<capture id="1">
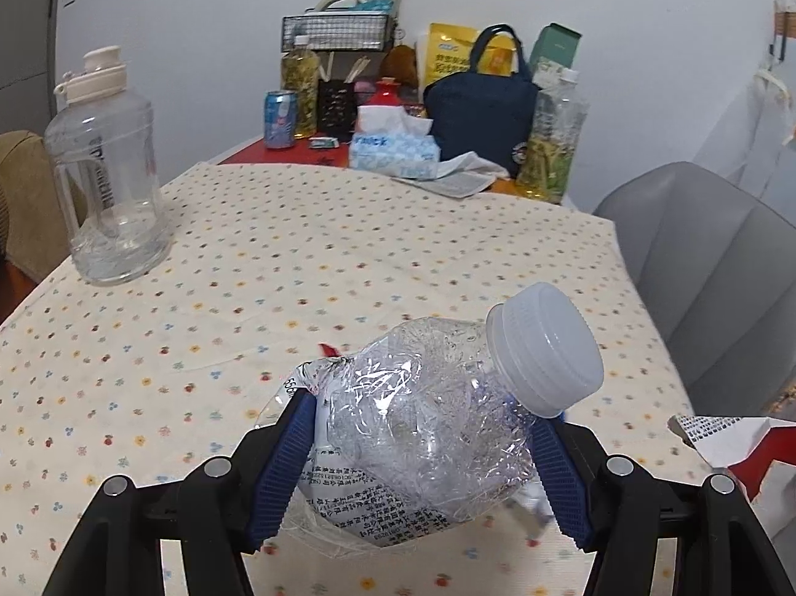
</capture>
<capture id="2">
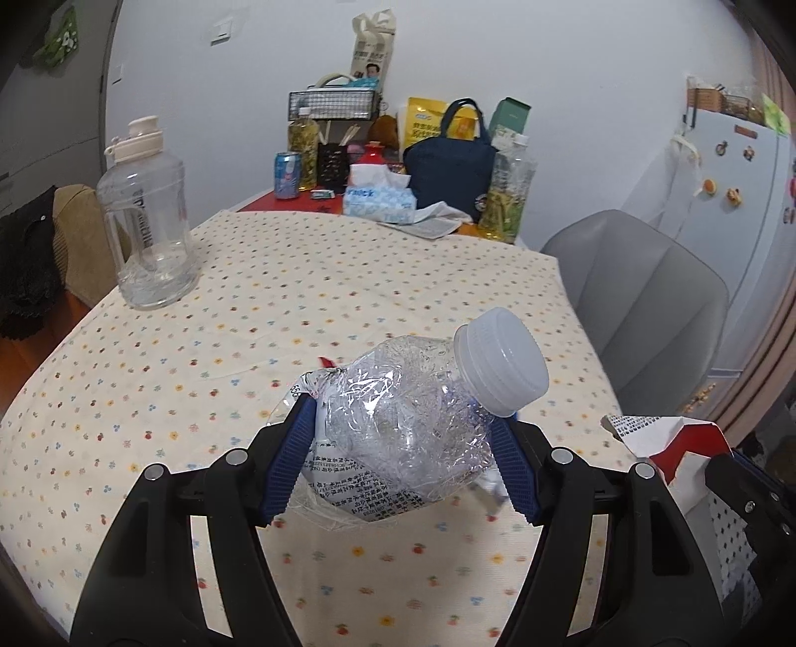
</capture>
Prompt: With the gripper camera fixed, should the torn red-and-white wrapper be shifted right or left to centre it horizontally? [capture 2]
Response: Left

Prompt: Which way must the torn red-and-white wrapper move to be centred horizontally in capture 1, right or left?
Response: Left

